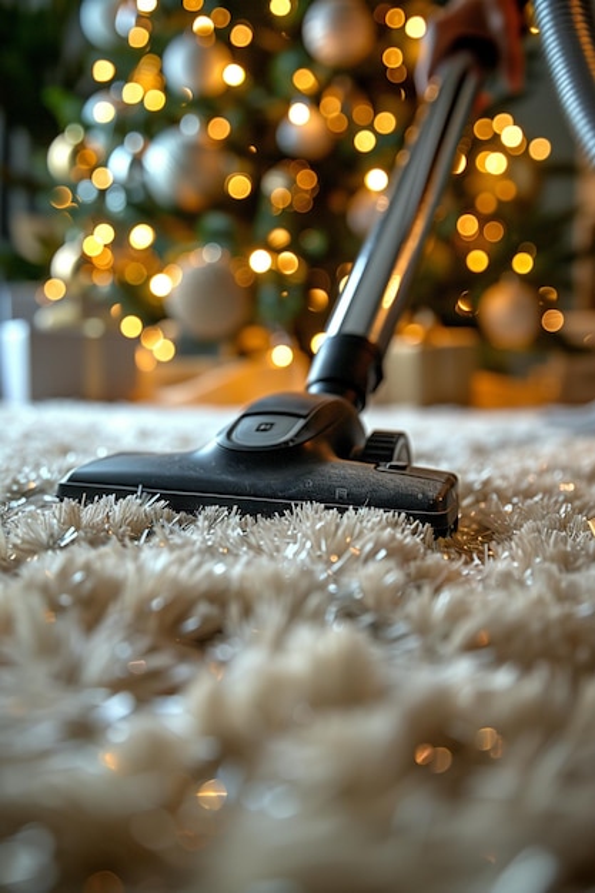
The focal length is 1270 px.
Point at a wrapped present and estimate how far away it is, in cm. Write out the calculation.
Location: (430, 365)
Endpoints: (377, 391), (477, 348)
Size in the image = sqrt((477 - 377)^2 + (391 - 348)^2) = 109 px
True size ≈ 18.2 cm
Depth = focal length * true size / size in the image = 1270 * 18.2 / 109 = 212.1 cm
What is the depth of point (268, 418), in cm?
92.8
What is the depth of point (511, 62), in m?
1.24
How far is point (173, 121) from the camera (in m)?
2.10
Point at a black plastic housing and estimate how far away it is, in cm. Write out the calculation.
Location: (281, 468)
Endpoints: (73, 471), (455, 477)
Size in the image = sqrt((455 - 73)^2 + (477 - 471)^2) = 382 px
True size ≈ 27.2 cm
Depth = focal length * true size / size in the image = 1270 * 27.2 / 382 = 90.4 cm
